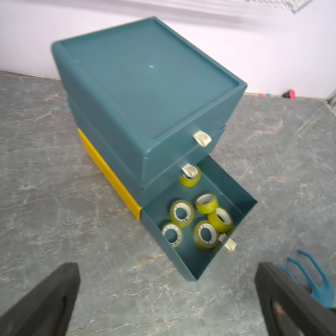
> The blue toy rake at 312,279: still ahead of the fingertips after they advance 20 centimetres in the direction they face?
No
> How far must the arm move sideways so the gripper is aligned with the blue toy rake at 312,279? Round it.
I'd say 27 centimetres right.
